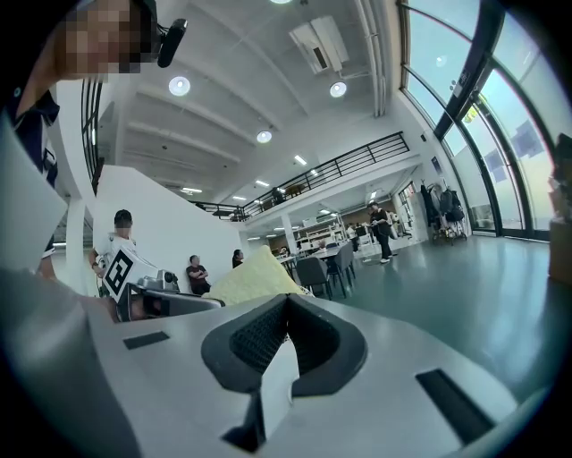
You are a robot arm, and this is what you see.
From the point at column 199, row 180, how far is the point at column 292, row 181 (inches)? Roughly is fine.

Approximately 182 inches.

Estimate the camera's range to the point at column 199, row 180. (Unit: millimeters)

Maybe 5831 millimeters.

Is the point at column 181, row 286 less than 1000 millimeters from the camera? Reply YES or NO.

NO

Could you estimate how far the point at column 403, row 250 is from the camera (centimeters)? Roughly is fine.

That's 320 centimeters.

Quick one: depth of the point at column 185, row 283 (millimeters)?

Its depth is about 2266 millimeters.

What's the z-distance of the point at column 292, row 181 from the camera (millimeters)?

Around 5263 millimeters.

